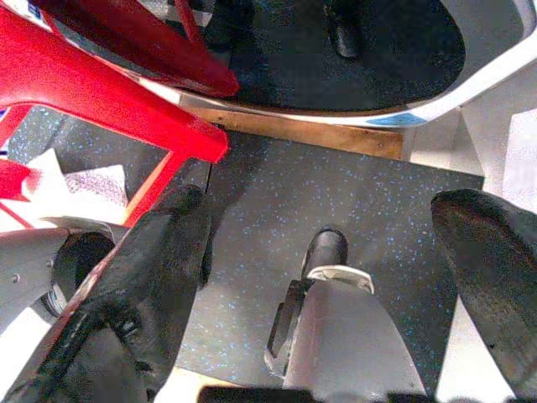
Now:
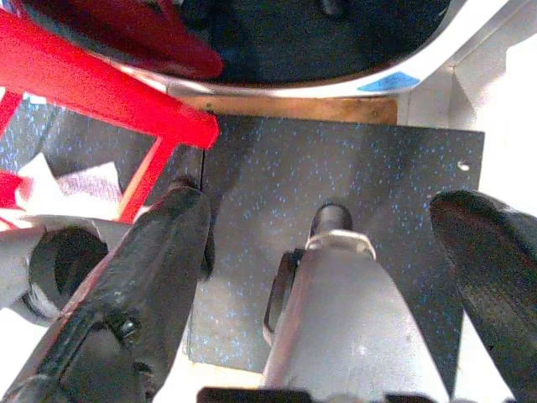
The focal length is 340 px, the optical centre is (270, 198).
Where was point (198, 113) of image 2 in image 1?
[208, 127]
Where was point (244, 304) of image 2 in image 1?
[235, 317]
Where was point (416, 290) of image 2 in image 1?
[403, 322]
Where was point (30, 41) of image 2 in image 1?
[64, 60]
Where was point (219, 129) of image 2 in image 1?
[228, 145]
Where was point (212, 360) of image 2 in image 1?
[197, 368]
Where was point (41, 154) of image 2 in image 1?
[52, 148]
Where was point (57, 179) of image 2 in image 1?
[65, 174]
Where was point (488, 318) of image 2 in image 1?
on the gripper
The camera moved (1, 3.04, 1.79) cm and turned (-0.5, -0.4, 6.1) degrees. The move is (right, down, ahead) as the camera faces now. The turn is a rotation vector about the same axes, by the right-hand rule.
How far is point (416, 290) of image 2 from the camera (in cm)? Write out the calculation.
In image 1: (403, 322)
Lens distortion: small
Corrected for the turn = (403, 322) rotated by (0.5, 0.4, -6.1) degrees = (418, 304)
Disparity in y = 304 − 290 = 14 px
Pixels from centre = 304 − 198 = 106 px
Depth = (focal length × move down − pixels from centre × move ahead) / disparity = (340 × 3.04 − 106 × 1.79) / 14 = (1033.6 − 189.74) / 14 = 843.86 / 14 = 60.3 cm
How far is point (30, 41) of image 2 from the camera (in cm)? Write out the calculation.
In image 1: (64, 60)
Lens distortion: small
Corrected for the turn = (64, 60) rotated by (0.5, 0.4, -6.1) degrees = (53, 80)
Disparity in y = 80 − 41 = 39 px
Pixels from centre = 80 − 198 = -118 px
Depth = (focal length × move down − pixels from centre × move ahead) / disparity = (340 × 3.04 − (-118) × 1.79) / 39 = (1033.6 − (-211.22)) / 39 = 1244.82 / 39 = 31.9 cm
